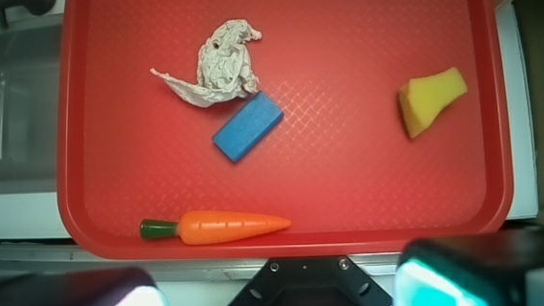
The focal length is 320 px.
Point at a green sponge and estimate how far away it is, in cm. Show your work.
Pixel: (430, 101)
Edge pixels: (403, 118), (457, 68)
Apparent size = √((457 − 403)² + (118 − 68)²) = 74 px
Physical size ≈ 6.9 cm
Distance from the camera = focal length × physical size ÷ apparent size = 320 × 6.9 ÷ 74 = 29.8 cm
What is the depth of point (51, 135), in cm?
28.5
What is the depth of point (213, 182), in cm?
28.5
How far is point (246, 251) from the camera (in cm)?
26.5
